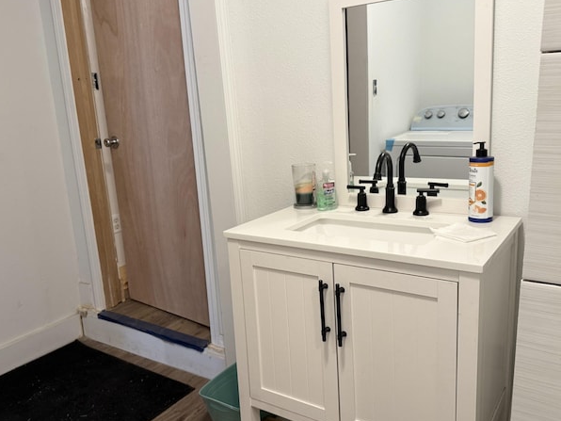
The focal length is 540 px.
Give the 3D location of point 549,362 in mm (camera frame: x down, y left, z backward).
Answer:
(315, -559, -1123)

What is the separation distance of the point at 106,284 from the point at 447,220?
6.33 feet

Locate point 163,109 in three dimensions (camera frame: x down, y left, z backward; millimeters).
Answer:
(-461, 536, -2460)

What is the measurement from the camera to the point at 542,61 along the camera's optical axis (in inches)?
41.2

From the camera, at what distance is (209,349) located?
94.1 inches

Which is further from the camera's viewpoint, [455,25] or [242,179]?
[242,179]

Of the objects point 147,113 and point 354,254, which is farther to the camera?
point 147,113

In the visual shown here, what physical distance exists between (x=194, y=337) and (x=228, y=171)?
0.87 m

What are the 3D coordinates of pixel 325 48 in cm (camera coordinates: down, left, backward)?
(-55, -15, -183)

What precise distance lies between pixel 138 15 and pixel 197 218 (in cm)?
95

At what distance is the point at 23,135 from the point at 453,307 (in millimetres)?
2205

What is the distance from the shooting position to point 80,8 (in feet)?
8.52

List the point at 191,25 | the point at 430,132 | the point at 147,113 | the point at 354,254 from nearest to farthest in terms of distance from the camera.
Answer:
1. the point at 354,254
2. the point at 430,132
3. the point at 191,25
4. the point at 147,113

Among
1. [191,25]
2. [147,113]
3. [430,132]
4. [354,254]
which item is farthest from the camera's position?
[147,113]

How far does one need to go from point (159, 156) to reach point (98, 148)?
0.40 metres

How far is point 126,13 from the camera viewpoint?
8.08 ft

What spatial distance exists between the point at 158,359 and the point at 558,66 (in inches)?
85.6

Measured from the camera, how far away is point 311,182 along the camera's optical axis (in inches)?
74.7

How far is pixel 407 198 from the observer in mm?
1762

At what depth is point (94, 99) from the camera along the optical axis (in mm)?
2691

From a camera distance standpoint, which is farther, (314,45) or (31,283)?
(31,283)

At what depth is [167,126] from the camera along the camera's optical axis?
247cm

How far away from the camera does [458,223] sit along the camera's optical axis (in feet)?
5.10
